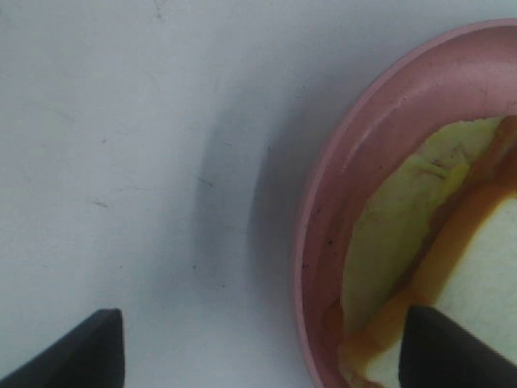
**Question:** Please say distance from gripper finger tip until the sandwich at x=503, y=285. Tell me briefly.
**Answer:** approx 12 cm

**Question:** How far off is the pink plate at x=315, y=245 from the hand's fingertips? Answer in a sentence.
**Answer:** Distance is 10 cm.

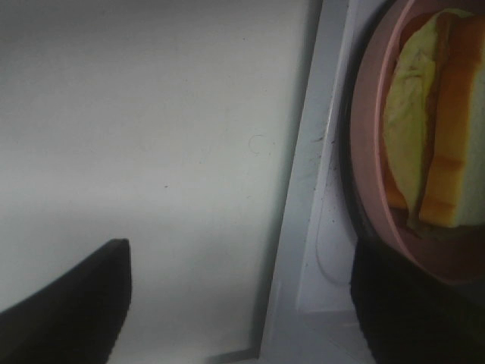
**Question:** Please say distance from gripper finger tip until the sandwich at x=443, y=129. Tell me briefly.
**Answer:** approx 17 cm

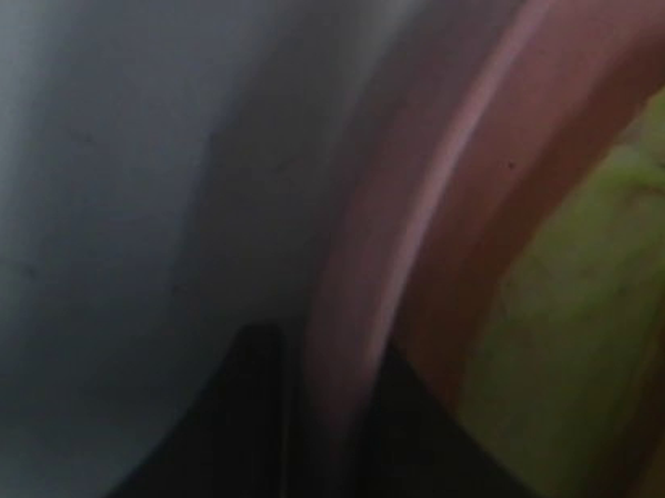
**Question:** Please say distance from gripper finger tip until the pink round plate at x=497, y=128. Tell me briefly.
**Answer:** approx 5 cm

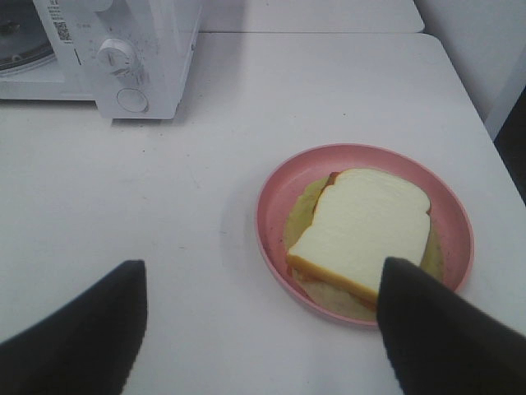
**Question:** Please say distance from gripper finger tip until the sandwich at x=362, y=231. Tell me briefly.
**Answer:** approx 26 cm

